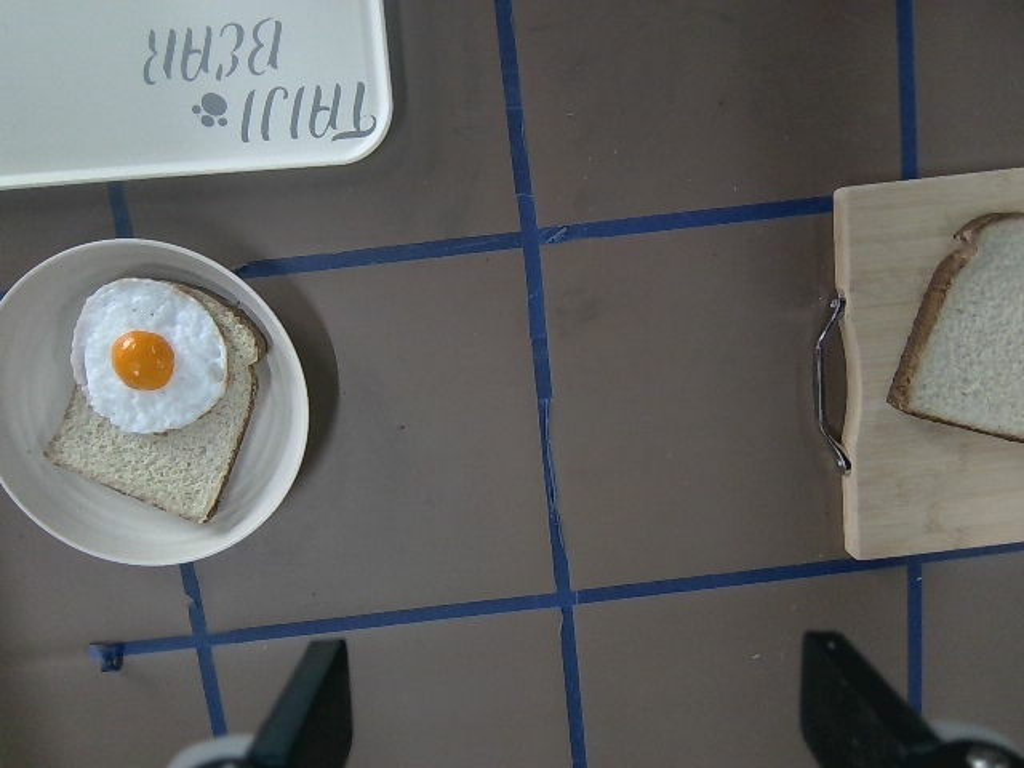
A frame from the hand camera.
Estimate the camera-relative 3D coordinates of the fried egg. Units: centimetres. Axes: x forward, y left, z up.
(43.4, 21.4, 2.3)
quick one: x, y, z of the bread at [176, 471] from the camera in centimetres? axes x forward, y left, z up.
(45.7, 20.8, -5.4)
